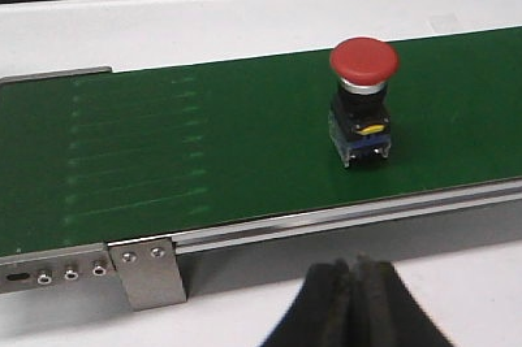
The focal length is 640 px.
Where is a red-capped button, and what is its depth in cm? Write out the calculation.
Pixel: (362, 60)
Opposite edges: (329, 61), (397, 61)
Size in pixels = 397 - 329 = 68 px
Physical size ≈ 3.8 cm
Distance = focal length · physical size / size in pixels = 640 · 3.8 / 68 = 35.8 cm
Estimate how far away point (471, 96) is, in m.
0.446
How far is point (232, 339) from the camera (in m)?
0.391
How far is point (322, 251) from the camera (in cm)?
43.6
